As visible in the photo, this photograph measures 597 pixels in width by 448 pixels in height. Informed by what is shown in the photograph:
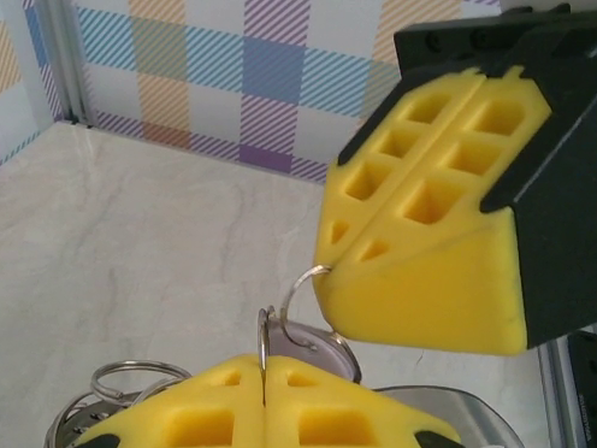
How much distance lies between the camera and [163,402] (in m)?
0.07

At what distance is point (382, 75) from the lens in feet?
2.04

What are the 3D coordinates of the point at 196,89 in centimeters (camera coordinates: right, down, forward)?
(-15.6, -20.6, 70.7)

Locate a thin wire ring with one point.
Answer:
(290, 295)

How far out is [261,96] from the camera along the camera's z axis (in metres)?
0.69

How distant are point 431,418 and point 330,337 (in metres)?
0.04

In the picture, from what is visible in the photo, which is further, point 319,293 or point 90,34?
point 90,34

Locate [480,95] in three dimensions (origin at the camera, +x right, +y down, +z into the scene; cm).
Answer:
(4.0, -2.9, 10.7)

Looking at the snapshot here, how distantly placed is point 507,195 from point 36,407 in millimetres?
443

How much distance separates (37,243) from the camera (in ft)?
1.75

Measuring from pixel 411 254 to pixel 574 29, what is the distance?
0.06 m

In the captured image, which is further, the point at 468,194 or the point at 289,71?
the point at 289,71

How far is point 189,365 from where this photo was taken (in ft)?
1.47

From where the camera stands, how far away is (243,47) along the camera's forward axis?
645 mm

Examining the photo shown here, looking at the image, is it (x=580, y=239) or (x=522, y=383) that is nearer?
(x=580, y=239)

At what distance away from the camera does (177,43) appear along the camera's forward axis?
2.182ft

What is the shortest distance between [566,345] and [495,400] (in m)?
0.12

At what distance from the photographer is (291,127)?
70.8cm
